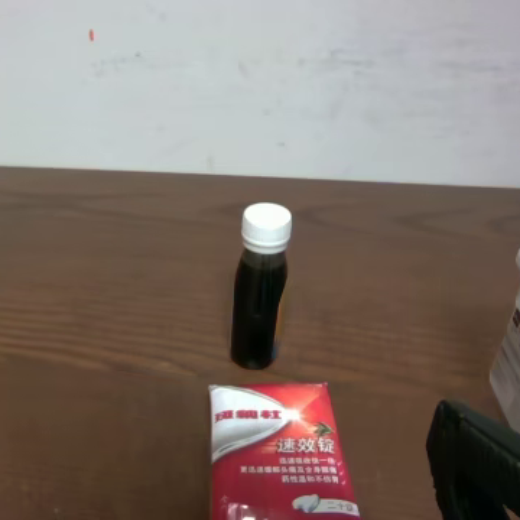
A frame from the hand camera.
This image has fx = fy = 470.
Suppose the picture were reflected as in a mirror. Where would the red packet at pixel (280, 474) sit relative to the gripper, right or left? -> Left
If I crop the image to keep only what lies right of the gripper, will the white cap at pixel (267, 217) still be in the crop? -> Yes
